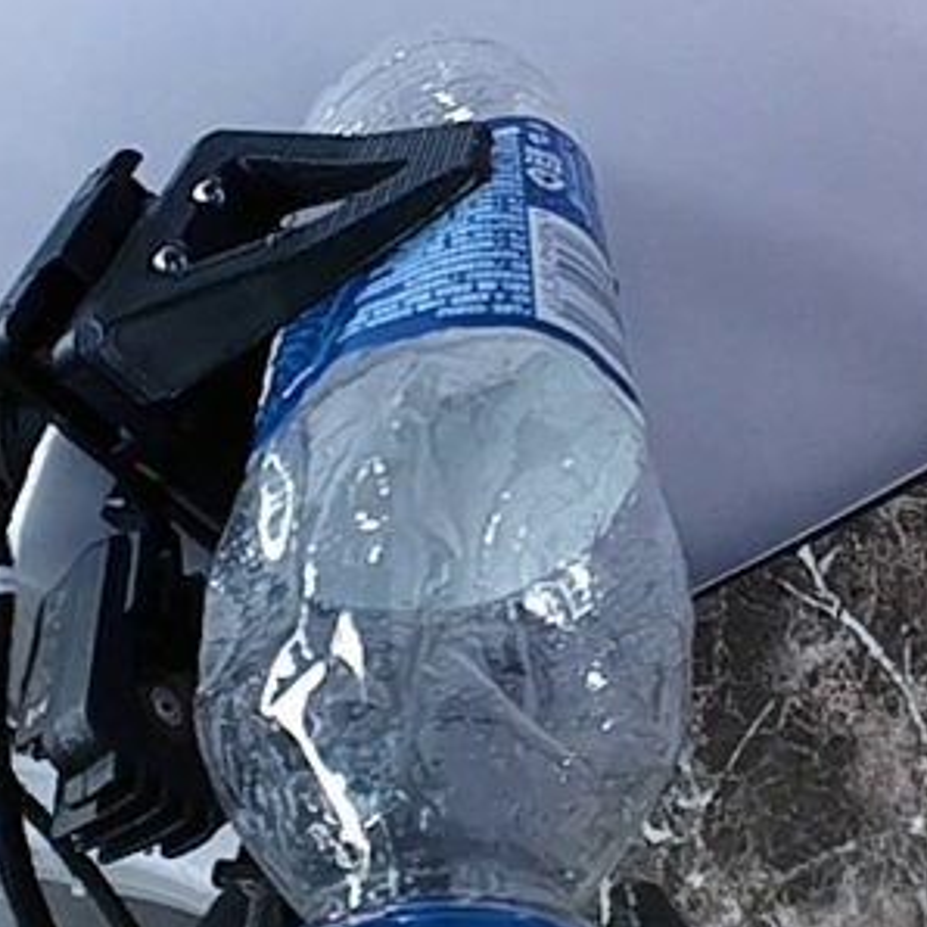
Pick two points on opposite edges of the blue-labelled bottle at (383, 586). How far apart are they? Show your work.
Physical span: about 6.0 cm
Endpoints: (209, 586), (685, 586)
Span in pixels = 685 - 209 = 476 px
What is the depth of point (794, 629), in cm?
51.7
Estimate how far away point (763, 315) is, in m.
0.531
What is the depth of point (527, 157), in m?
0.182
